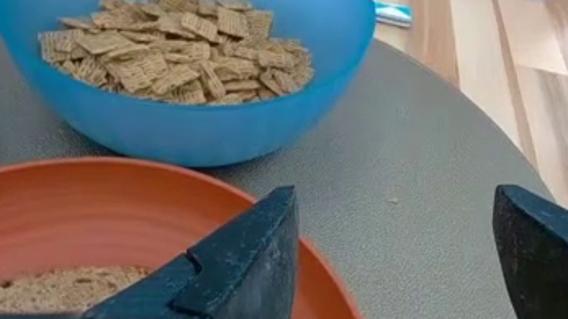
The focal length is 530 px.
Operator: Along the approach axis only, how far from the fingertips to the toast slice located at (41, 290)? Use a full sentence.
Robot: The gripper's remaining advance to be level with the toast slice located at (41, 290) is 57 mm.
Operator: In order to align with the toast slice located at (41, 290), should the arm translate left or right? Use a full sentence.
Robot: From the hand's current position, the toast slice located at (41, 290) is to the left.
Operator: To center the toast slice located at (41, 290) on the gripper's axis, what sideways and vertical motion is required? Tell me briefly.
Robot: Move the gripper 119 mm left and 66 mm down.
